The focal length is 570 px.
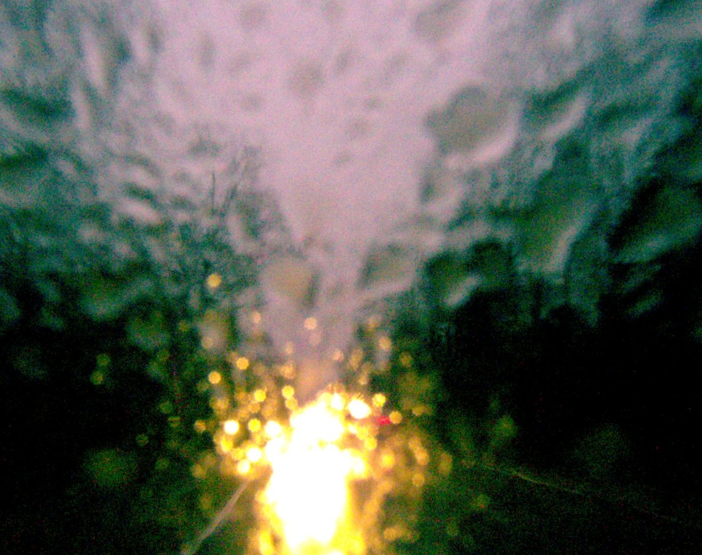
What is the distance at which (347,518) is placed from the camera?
28.2 ft

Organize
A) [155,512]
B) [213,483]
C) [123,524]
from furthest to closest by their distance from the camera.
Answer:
[213,483]
[155,512]
[123,524]

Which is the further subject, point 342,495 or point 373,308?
point 373,308

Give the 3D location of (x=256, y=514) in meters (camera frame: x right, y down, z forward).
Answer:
(-1.60, 3.94, 9.05)

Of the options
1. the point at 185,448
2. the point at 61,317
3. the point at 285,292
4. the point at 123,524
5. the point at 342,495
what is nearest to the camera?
the point at 123,524

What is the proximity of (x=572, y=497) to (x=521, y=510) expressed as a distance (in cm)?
264

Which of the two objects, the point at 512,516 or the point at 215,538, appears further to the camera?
the point at 512,516

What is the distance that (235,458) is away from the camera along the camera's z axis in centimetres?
2242

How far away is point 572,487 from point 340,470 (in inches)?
245

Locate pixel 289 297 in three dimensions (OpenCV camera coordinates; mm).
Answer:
(-4836, 1468, 45014)

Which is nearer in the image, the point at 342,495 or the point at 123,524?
the point at 123,524

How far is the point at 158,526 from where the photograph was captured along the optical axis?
8380mm

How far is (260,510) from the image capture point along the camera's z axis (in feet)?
30.9

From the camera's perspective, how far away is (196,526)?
823 cm

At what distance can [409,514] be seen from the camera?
8.68 meters

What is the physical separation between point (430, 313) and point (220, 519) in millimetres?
67126

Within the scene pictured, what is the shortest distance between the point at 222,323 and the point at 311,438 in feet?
37.3

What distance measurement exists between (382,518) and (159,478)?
31.9 ft

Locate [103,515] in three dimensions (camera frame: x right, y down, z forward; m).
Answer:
(-4.60, 4.27, 9.63)

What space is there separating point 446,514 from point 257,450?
19132mm

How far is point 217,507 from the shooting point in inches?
399

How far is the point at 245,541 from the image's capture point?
6995mm

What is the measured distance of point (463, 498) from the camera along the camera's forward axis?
1058 centimetres
